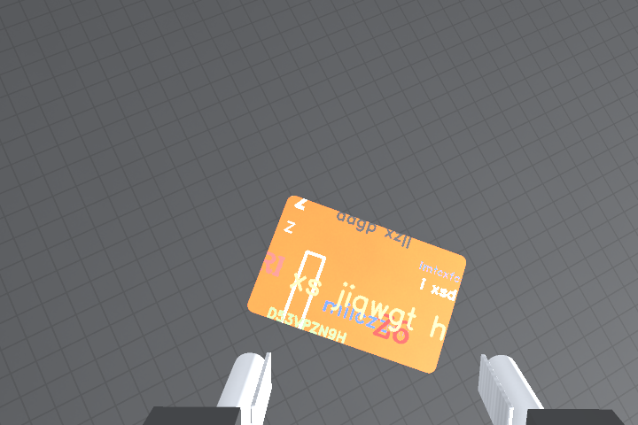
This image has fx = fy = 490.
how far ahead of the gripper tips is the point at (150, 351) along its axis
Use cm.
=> 5.6 centimetres
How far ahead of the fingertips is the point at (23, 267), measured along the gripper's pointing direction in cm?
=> 6.5 centimetres
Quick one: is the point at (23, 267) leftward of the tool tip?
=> yes
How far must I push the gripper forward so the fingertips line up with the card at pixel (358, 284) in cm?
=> 7.5 centimetres
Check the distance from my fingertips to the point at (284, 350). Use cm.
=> 7.5 centimetres
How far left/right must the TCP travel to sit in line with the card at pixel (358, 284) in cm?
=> 0.3 centimetres to the left
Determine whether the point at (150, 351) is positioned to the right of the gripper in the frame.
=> no
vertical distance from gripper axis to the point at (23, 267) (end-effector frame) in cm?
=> 0.9 centimetres up
